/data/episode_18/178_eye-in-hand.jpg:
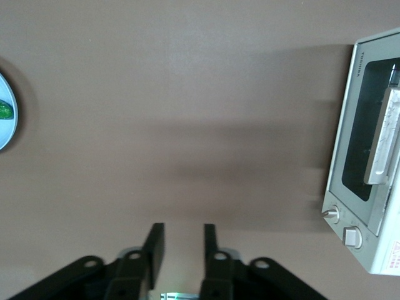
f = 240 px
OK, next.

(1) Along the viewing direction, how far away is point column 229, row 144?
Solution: 20.8 in
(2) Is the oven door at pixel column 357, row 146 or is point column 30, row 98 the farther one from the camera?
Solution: Point column 30, row 98
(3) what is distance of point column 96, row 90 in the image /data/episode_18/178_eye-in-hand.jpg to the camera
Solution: 20.0 in
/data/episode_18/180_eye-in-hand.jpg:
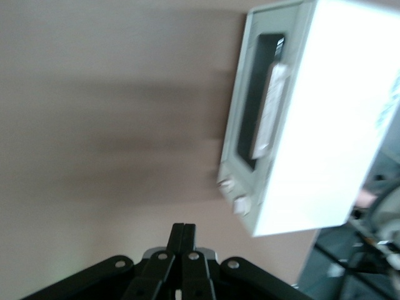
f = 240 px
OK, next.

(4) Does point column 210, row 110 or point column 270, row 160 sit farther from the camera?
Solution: Point column 210, row 110
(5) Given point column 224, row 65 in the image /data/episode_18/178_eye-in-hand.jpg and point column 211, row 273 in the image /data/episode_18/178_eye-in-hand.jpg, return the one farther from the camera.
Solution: Point column 224, row 65 in the image /data/episode_18/178_eye-in-hand.jpg
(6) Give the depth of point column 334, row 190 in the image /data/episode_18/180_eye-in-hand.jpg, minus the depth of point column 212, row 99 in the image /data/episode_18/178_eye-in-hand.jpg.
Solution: -3.2 in
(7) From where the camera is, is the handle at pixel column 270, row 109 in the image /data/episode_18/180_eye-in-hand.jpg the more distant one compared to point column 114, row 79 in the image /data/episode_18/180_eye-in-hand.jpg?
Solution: No
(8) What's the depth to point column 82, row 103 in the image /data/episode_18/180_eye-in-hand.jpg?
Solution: 17.0 in
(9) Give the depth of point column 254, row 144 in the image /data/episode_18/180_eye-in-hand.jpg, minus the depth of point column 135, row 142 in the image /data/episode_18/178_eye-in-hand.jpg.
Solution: -7.1 in
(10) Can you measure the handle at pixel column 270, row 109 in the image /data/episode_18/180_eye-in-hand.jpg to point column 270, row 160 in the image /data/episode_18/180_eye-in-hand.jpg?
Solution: 3.0 in
